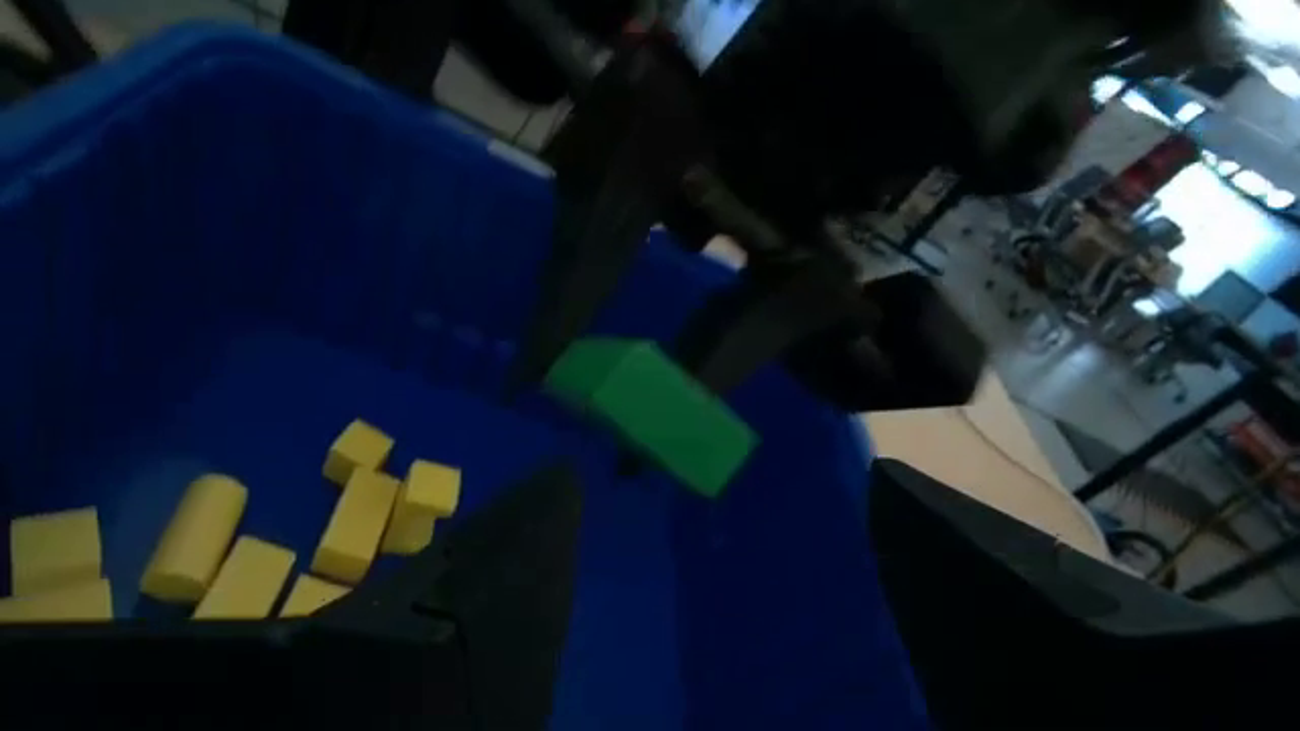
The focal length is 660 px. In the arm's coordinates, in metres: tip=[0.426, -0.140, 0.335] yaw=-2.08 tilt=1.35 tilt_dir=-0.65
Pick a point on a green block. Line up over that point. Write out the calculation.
Green block: pixel (651, 417)
Going straight down, the gripper lands: below the picture
Error right in the picture ≈ -0.009 m
Error up in the picture ≈ 0.018 m
Picture right, in the arm's axes = (cos(yaw), sin(yaw)) = (cos(-2.08), sin(-2.08)) = (-0.487, -0.873)
Picture up, in the arm's axes = (-sin(yaw), cos(yaw)) = (0.873, -0.487)
Move = error right · picture right + error up · picture up = -0.009 · (-0.487, -0.873) + 0.018 · (0.873, -0.487) = (0.020, -0.001) m
New position = tip + move = (0.426, -0.140) + (0.020, -0.001) = (0.446, -0.141) m
Length of the move = √(0.020² + (-0.001)²) = 0.02002 m
Lined up before moving (within 0.02 m)? 0.02002 ≥ 0.02, so no
